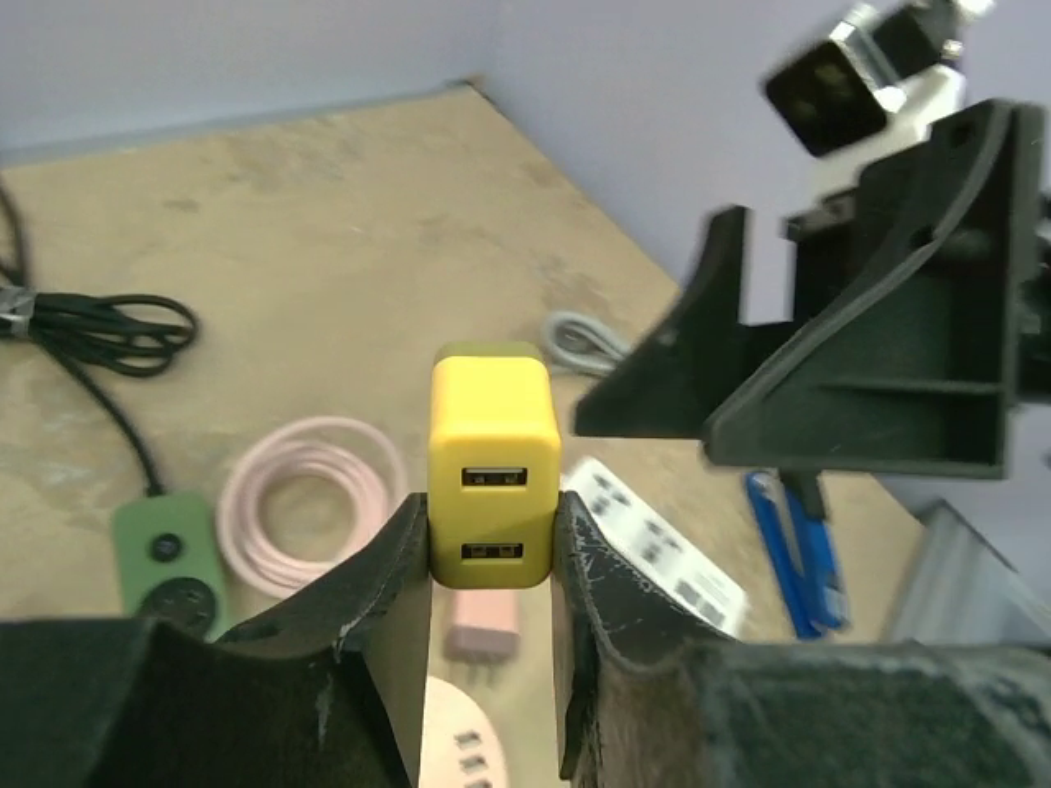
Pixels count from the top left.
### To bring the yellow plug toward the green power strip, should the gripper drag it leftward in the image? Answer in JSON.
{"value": "yes"}

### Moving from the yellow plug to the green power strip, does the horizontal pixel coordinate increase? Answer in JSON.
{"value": "no"}

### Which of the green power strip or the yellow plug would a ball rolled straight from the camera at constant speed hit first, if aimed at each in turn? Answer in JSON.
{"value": "the yellow plug"}

